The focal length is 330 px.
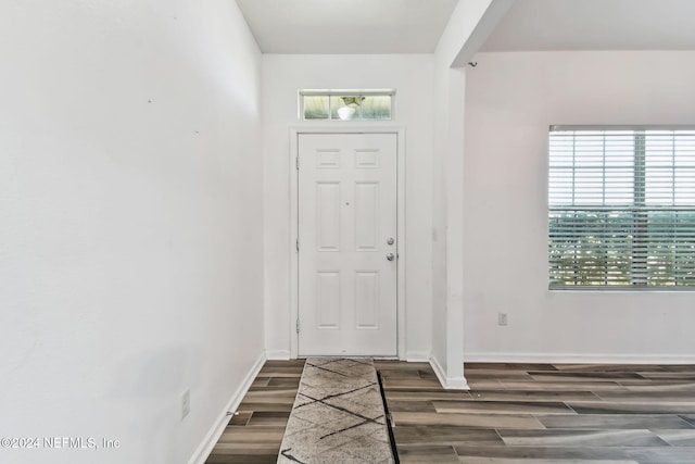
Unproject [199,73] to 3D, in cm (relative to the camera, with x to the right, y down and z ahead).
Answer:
(-75, -80, 168)

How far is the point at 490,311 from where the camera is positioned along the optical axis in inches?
115

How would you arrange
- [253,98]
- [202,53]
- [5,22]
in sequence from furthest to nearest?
[253,98]
[202,53]
[5,22]

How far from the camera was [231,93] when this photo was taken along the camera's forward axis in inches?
85.4

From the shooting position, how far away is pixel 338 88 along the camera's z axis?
9.63ft

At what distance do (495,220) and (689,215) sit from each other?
164 centimetres

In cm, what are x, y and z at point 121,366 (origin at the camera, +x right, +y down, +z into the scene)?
(-74, 44, 109)

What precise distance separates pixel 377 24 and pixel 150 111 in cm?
189

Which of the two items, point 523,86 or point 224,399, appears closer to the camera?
point 224,399

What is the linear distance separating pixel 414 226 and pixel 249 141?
1.54 metres

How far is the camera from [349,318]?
3004mm

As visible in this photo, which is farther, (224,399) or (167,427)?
(224,399)

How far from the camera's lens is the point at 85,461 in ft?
3.10

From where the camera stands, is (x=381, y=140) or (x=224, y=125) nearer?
(x=224, y=125)

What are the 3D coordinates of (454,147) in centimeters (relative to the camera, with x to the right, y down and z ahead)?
(80, -63, 248)

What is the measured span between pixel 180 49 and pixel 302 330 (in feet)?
7.57

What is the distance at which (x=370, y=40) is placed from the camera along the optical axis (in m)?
2.70

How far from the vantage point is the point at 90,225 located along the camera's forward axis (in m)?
0.96

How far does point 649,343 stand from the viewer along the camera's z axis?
2.89 metres

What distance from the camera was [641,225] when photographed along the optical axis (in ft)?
9.45

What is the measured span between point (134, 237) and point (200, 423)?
1.08m

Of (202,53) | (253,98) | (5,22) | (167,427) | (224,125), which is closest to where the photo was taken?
(5,22)

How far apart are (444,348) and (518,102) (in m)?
2.17
